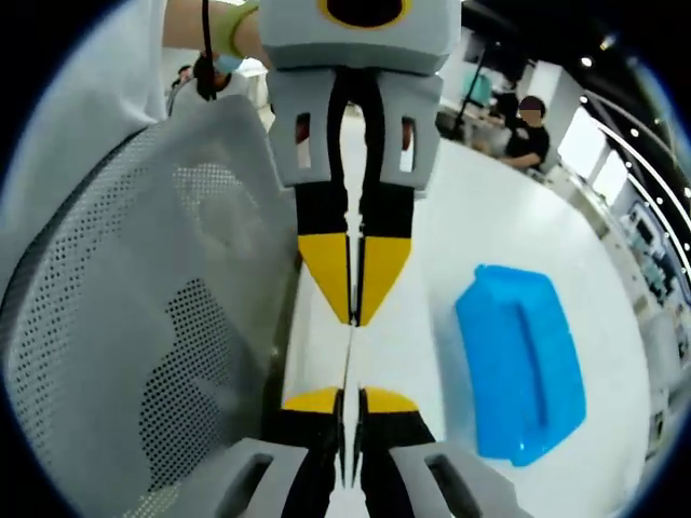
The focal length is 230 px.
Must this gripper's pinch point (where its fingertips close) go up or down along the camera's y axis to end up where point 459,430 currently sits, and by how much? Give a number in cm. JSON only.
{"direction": "down", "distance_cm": 6.3}

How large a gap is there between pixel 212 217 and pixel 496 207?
1.460 feet

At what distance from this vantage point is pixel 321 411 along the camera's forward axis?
0.075m

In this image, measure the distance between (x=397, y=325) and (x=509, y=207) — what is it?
39.1 centimetres

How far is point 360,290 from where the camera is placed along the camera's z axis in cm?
10.3

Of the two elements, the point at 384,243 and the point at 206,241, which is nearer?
the point at 384,243

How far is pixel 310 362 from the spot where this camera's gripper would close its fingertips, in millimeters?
46

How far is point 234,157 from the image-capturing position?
15.2 centimetres

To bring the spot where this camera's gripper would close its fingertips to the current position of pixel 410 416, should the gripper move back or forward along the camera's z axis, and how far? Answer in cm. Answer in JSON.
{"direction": "back", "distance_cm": 5.4}

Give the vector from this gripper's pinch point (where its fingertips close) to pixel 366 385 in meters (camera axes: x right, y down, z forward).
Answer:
(0.009, 0.020, 0.029)

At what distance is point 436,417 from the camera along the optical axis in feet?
0.471

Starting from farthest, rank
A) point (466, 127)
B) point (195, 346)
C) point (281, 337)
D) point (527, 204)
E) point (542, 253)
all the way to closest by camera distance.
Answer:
point (466, 127), point (527, 204), point (542, 253), point (281, 337), point (195, 346)

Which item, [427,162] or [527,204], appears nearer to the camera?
[427,162]

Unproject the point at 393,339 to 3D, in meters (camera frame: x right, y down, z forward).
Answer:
(0.036, 0.052, 0.179)

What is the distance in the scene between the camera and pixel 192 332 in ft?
0.420

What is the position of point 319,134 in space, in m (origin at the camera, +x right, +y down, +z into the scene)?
(-0.012, -0.058, 0.081)

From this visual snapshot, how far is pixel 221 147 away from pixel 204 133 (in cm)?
2.0

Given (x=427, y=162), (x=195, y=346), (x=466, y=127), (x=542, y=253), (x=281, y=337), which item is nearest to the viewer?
(x=427, y=162)

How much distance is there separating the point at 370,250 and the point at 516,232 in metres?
0.374

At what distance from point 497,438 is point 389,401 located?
0.377 feet

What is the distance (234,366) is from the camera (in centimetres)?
15.1

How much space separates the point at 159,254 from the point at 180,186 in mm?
49

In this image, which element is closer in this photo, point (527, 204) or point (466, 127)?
point (527, 204)

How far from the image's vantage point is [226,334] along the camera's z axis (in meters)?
0.154

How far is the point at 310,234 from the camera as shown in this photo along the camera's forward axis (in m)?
0.092

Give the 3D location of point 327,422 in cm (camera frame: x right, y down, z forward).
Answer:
(-0.7, 5.1, 6.8)

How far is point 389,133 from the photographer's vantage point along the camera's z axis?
81 mm
